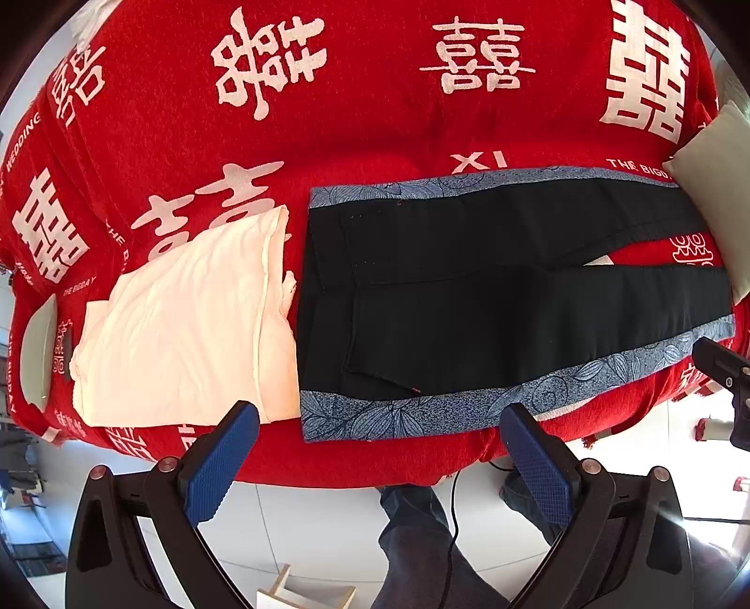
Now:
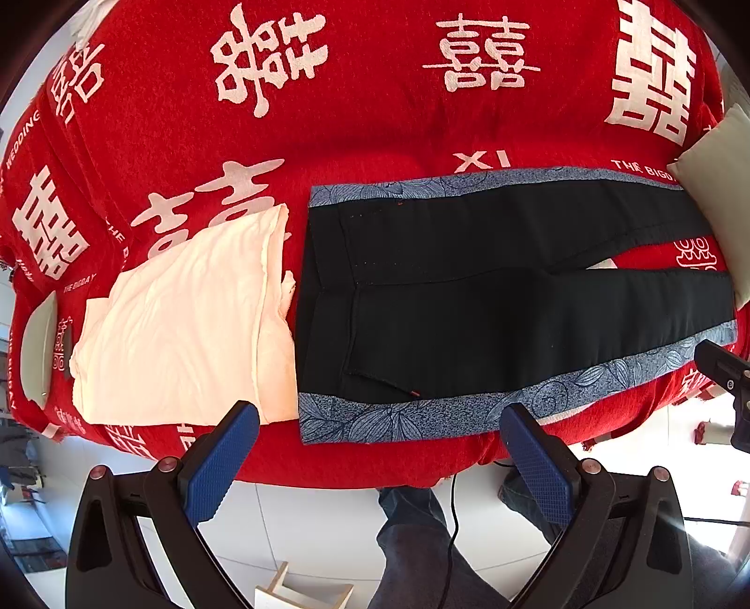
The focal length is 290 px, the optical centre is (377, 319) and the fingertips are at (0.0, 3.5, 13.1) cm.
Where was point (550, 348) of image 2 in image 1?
[549, 343]
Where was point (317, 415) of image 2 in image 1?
[319, 412]
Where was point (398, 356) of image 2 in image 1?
[397, 351]
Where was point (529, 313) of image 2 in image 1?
[527, 308]
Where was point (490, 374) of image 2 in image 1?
[489, 370]
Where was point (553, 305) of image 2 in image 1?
[550, 300]
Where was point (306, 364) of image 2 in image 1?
[307, 363]
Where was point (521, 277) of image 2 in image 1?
[518, 272]
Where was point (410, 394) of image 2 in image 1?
[411, 390]
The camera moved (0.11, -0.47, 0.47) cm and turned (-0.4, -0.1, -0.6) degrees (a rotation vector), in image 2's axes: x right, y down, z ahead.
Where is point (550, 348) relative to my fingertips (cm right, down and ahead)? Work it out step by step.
In image 1: (549, 343)
Lens distortion: too large to triangulate
Depth ~ 27.6 cm
Right of the camera ~ 18.9 cm
Down from the camera ~ 3.2 cm
Offset = (right, down, depth) - fingertips = (18.9, 3.2, 27.6) - (0.0, 3.5, 13.1) = (18.9, -0.3, 14.5) cm
Is that point where the fingertips would close? no
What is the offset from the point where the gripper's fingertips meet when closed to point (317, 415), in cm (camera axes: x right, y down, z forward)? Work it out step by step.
In image 1: (319, 412)
Lens distortion: small
With the camera's turn undone = (319, 412) rotated by (0.4, 0.1, 0.6) degrees = (319, 409)
Shift in y = 409 - 415 = -6 px, too small to triangulate
Depth ~ 29.8 cm
Right of the camera ~ -6.5 cm
Down from the camera ~ 10.4 cm
Offset = (right, down, depth) - fingertips = (-6.5, 10.4, 29.8) - (0.0, 3.5, 13.1) = (-6.5, 6.9, 16.7) cm
Is that point where the fingertips would close? no
